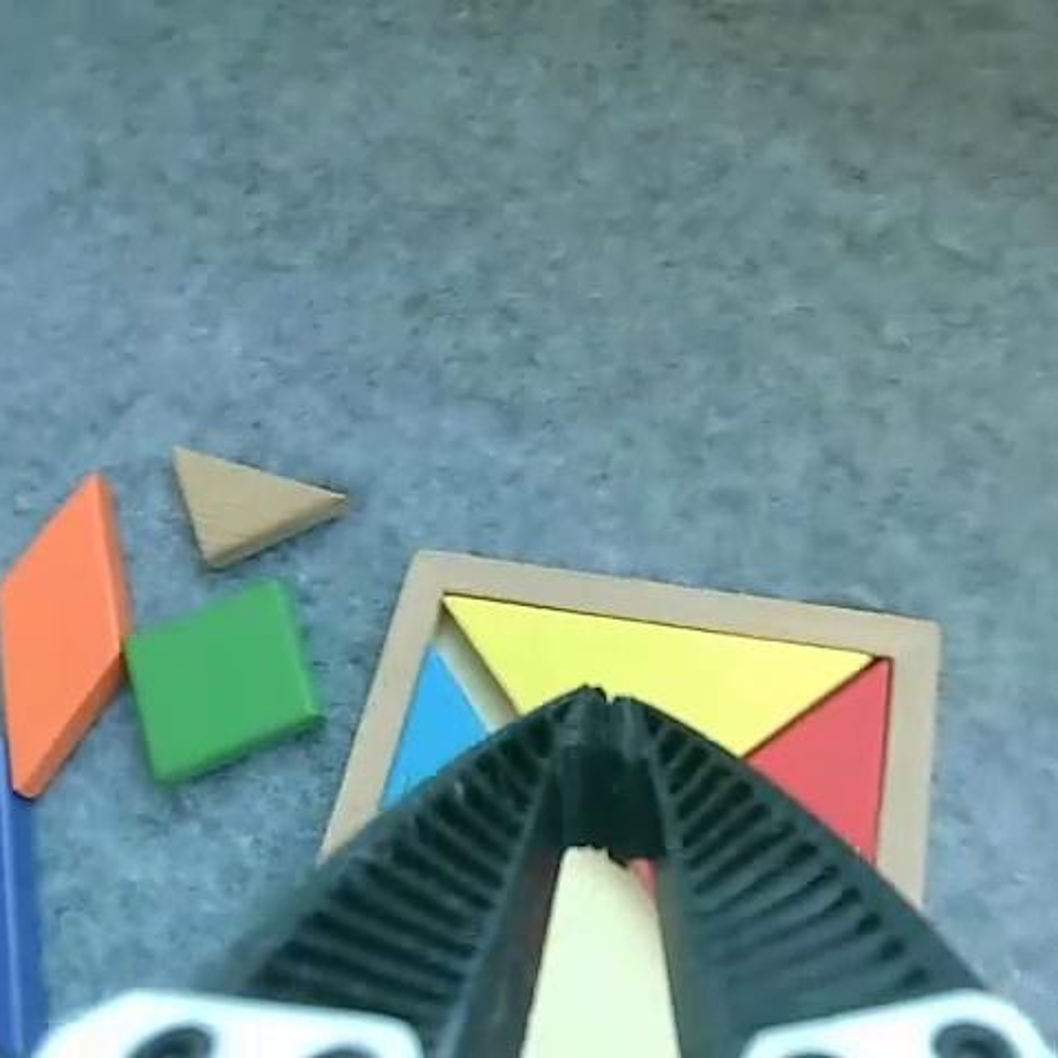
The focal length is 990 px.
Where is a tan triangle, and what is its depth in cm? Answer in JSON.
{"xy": [243, 508], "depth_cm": 23.4}
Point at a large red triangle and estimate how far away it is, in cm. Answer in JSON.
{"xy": [827, 759], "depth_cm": 20.8}
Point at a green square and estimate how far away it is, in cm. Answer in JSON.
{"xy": [219, 677], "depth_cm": 21.7}
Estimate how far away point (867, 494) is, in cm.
24.5
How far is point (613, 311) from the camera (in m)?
0.269
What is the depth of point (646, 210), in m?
0.284
